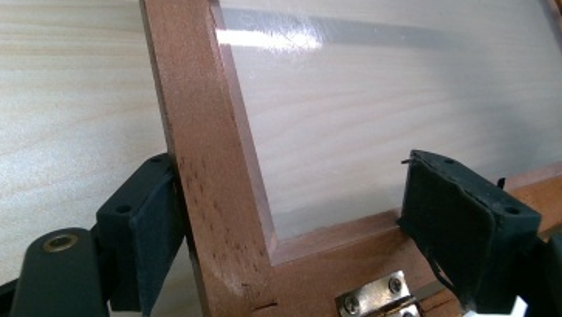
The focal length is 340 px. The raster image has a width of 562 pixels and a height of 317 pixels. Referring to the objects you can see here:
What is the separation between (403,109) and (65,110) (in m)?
0.187

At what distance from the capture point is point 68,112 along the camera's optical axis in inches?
5.05

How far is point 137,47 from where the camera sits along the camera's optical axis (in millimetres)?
155

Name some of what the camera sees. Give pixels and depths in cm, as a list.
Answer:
- brass hinge (381, 311): 7.9 cm

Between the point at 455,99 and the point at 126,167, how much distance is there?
0.750ft

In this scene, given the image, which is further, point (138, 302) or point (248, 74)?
point (248, 74)

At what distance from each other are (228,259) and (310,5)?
20.3 cm

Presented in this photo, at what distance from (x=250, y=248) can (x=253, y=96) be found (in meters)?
0.110

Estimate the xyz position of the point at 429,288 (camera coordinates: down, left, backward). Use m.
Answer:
(0.033, -0.037, -0.085)

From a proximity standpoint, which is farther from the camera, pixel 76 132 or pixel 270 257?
pixel 76 132

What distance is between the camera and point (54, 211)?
0.112m

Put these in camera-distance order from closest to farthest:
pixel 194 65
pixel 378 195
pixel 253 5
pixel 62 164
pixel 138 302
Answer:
pixel 138 302 → pixel 194 65 → pixel 62 164 → pixel 378 195 → pixel 253 5

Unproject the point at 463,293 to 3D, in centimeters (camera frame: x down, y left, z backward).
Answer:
(2.9, -3.9, -7.4)

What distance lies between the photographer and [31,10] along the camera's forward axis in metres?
0.140

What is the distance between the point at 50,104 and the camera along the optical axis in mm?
126

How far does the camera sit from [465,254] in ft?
0.240

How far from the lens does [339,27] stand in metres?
0.230

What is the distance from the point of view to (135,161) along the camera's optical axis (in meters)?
0.131
